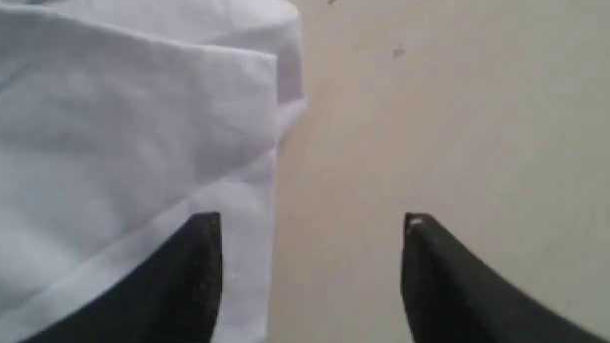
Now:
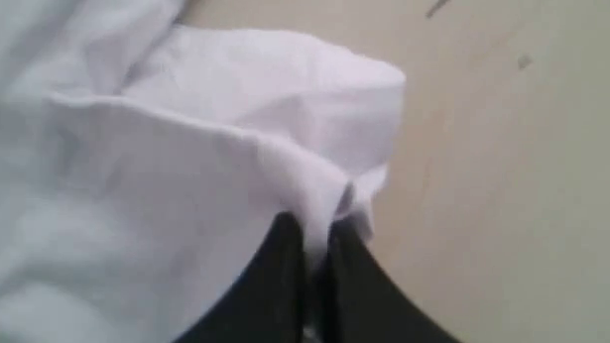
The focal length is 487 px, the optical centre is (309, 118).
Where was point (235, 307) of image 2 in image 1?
on the gripper
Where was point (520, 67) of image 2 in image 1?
[396, 58]
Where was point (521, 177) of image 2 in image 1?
[389, 152]
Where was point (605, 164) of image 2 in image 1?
[455, 149]
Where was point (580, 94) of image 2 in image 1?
[440, 88]
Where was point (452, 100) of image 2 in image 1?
[341, 77]
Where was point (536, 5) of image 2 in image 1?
[412, 10]
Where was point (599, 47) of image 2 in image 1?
[457, 51]
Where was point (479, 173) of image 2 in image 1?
[356, 144]
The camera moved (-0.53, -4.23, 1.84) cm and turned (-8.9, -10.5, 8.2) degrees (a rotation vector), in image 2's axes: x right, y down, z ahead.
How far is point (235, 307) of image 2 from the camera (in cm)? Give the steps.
Match in image 1: it moves with the camera, so can't triangulate
Depth ≈ 7.6 cm
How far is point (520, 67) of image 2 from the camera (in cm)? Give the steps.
Match in image 1: (396, 58)
Lens distortion: small
Corrected for the turn = (396, 58) rotated by (8.9, 10.5, -8.2) degrees = (481, -46)
Shift in y = -46 - 67 = -113 px
Pixels from centre = -46 - 118 = -164 px
Depth = (focal length × move down - pixels from centre × move ahead) / shift = (487 × (-4.23) - (-164) × 1.84) / (-113) = (-2060.01 - (-301.76)) / (-113) = -1758.25 / (-113) = 15.6 cm
